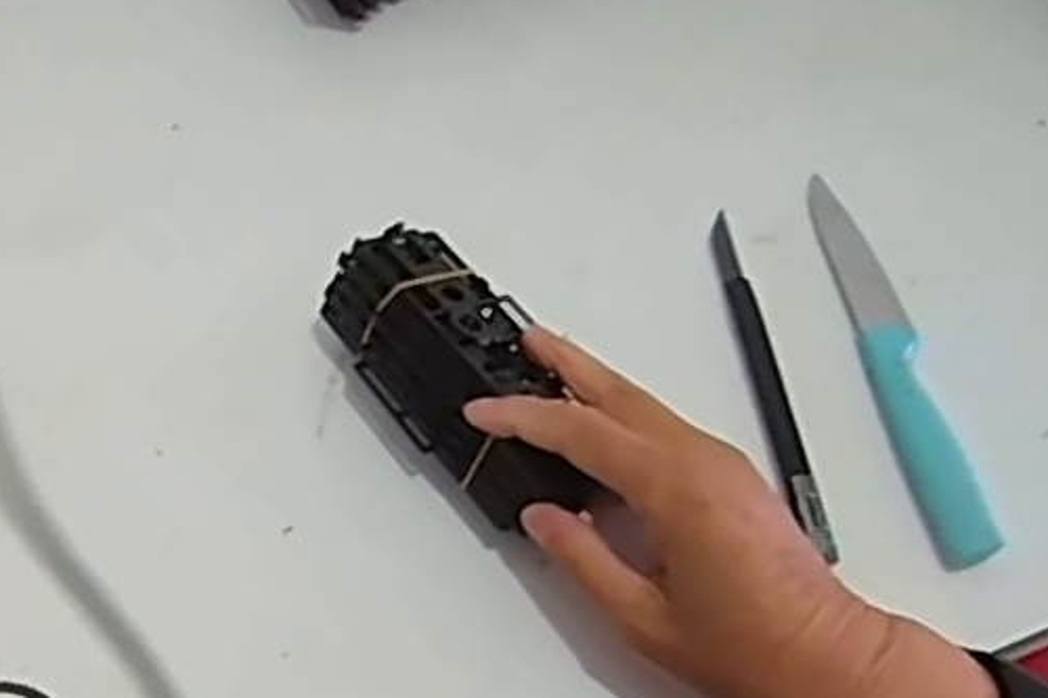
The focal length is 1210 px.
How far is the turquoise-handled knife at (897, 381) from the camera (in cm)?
47.8
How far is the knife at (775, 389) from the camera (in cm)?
47.9
